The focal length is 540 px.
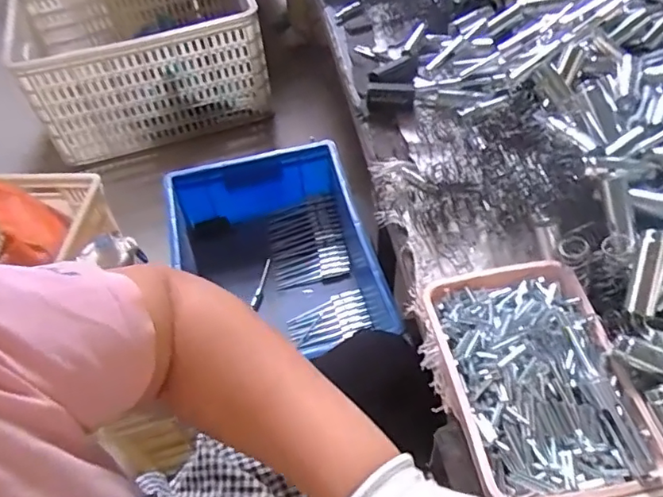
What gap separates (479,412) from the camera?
43.4cm

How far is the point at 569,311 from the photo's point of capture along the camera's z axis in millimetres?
480

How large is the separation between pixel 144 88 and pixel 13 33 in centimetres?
37.4

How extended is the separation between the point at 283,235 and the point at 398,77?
0.39m

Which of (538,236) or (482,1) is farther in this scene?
(482,1)

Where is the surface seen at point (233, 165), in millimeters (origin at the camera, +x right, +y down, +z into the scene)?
(-169, -143, 936)

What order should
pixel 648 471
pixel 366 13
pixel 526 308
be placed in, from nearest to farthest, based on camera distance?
pixel 648 471 < pixel 526 308 < pixel 366 13

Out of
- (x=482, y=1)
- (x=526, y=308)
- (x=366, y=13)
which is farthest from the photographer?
(x=366, y=13)

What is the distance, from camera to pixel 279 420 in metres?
0.35

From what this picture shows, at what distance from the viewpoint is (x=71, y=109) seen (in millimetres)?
1444

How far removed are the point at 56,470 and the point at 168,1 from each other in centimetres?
177.4

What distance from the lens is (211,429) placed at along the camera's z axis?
370 millimetres

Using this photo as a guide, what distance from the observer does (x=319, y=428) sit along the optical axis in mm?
353

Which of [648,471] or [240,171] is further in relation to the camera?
[240,171]

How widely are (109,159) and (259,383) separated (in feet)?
4.59

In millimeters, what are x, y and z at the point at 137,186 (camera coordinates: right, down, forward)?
(-557, -179, 1558)

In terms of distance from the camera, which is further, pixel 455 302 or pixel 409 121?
pixel 409 121

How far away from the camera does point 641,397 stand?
42.5 cm

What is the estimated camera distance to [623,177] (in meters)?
0.51

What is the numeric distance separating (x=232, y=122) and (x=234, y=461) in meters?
1.24

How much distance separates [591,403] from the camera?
43.1 cm

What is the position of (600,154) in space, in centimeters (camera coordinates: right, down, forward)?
(25.4, -8.9, 51.3)

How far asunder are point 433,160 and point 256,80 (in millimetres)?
1010
